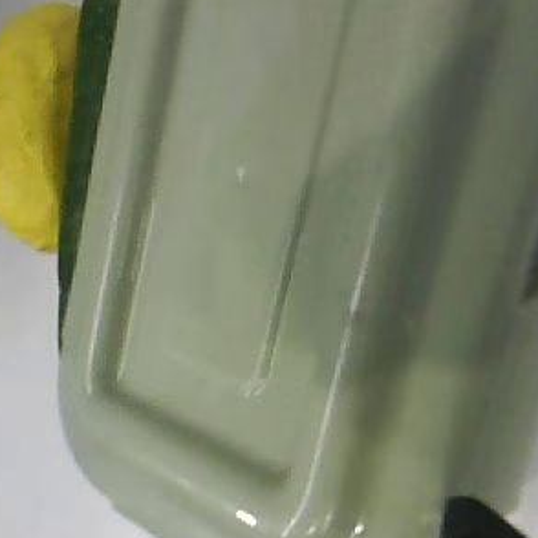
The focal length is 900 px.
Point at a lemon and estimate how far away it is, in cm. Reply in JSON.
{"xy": [28, 97], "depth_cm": 24.7}
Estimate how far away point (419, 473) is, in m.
0.138
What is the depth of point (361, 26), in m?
0.139
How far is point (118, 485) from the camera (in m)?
0.187
